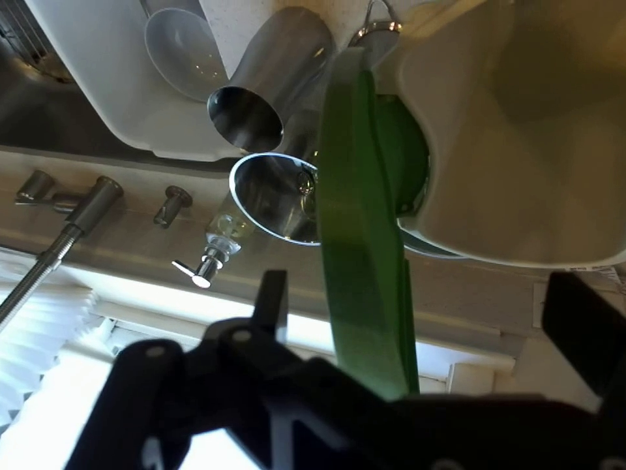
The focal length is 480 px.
1. Tell me how far into the scene the lid near (360, 249) sits, measured from the camera. Roughly is fine. Answer in a sentence.
The lid near (360, 249) appears at a camera distance of 0.16 m.
2. Tell me how far into the scene point (174, 45) sits, measured from the camera. Roughly is fine. Answer in a sentence.
Point (174, 45) appears at a camera distance of 0.87 m.
3. Tell me how far into the scene point (80, 277) sits, measured from the camera. Roughly is fine. Answer in a sentence.
Point (80, 277) appears at a camera distance of 0.92 m.
